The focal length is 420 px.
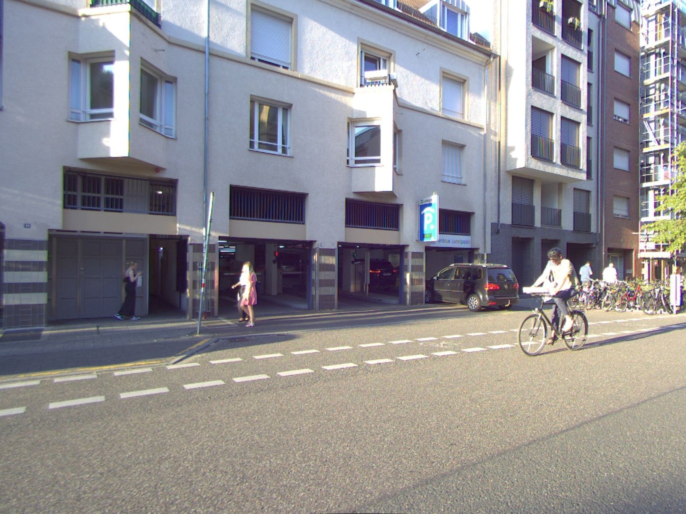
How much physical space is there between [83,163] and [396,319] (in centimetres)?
902

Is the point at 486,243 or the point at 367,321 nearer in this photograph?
the point at 367,321

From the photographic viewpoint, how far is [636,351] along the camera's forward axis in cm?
708

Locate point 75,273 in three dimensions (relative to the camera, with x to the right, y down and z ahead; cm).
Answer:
(-735, 45, 1202)

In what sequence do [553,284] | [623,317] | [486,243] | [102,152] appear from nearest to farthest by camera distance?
[553,284] < [102,152] < [623,317] < [486,243]

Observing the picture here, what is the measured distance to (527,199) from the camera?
2033cm

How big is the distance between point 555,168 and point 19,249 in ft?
66.9

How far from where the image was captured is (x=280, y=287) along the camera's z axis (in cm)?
1932

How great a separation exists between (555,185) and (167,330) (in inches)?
786

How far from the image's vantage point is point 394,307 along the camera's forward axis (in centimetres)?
1465

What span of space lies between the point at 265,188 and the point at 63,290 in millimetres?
6617

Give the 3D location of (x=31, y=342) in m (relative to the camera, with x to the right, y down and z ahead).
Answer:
(-6.16, 1.64, 8.70)

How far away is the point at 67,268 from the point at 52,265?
35cm

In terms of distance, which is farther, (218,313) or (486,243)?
(486,243)

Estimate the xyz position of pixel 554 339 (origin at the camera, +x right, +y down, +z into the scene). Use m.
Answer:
(3.91, 1.46, 7.60)

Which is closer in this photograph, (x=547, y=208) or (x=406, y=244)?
(x=406, y=244)

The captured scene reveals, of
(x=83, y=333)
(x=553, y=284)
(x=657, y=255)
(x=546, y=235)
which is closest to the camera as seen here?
(x=553, y=284)

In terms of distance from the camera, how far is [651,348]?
729 centimetres

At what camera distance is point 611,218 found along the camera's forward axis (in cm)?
2424

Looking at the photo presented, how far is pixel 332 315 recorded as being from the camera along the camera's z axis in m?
12.5

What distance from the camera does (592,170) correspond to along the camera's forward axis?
2325 cm

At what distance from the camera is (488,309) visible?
14.7 meters

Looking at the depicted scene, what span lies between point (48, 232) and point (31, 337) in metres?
3.84
